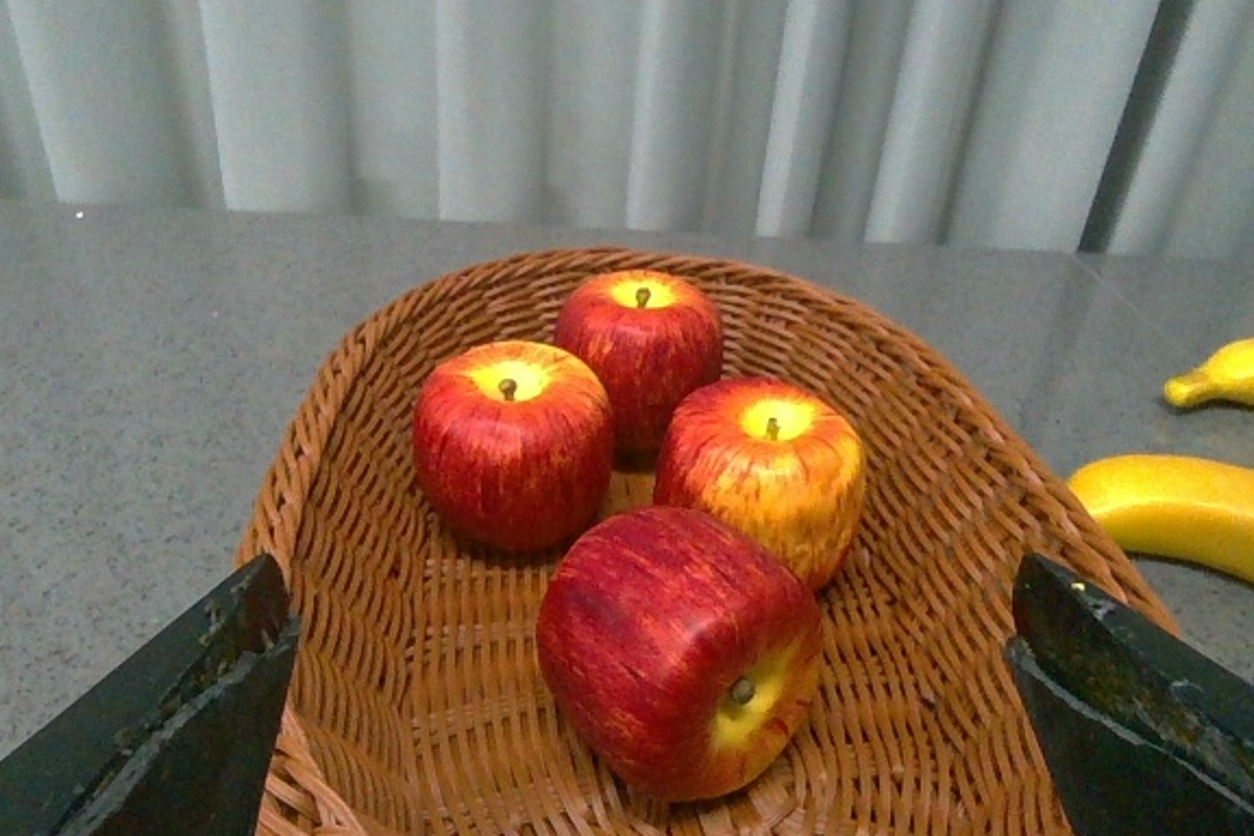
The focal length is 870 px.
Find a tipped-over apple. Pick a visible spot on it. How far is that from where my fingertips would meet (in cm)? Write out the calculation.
Where the fingertips would meet: pixel (633, 568), depth ≈ 10.2 cm
Tipped-over apple: pixel (678, 645), depth ≈ 19.7 cm
Forward = object depth - fingertip depth = 19.7 - 10.2 = 9.5 cm
Right of the fingertips ≈ 1.8 cm
Down from the fingertips ≈ 3.8 cm
Straight-line distance = sqrt(forward^2 + right^2 + down^2) = sqrt(9.5^2 + 1.8^2 + 3.8^2) = 10.4 cm
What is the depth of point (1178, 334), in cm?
52.4
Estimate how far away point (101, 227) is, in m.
0.623
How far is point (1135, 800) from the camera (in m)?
0.081
